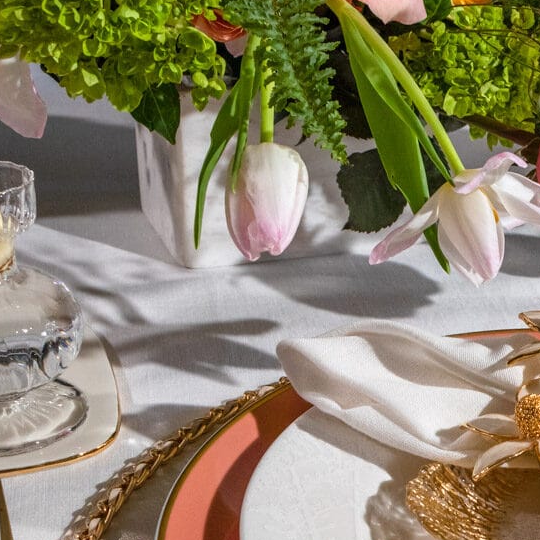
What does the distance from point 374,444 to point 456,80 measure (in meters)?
0.30

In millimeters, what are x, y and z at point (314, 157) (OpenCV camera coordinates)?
(33, -83, 799)

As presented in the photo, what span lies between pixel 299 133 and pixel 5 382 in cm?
31

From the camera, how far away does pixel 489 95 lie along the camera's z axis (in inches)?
28.7

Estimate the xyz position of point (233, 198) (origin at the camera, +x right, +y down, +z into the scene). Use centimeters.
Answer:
(-2, -4, 62)

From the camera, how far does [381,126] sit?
2.07 ft

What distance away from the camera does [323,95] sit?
0.60 meters

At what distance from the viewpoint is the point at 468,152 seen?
1009 millimetres

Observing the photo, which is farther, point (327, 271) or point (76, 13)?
point (327, 271)

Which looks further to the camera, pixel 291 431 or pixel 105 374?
pixel 105 374

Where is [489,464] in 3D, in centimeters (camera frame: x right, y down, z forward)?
(10, 9, 48)

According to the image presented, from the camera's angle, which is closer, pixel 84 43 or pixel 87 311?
pixel 84 43

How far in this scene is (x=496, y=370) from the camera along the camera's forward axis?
0.54 m

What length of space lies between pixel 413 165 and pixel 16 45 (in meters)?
0.23

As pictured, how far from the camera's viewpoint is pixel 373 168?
0.75 m

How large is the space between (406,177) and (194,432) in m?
0.19

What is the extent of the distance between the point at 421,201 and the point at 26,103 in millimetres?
241

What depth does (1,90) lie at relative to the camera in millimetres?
635

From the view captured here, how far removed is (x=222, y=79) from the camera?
27.4 inches

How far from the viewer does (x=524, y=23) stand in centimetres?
74

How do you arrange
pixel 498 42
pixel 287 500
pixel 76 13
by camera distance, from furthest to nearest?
pixel 498 42 > pixel 76 13 > pixel 287 500

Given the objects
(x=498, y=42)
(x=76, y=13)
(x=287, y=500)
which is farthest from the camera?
(x=498, y=42)

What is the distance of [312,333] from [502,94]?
0.69 feet
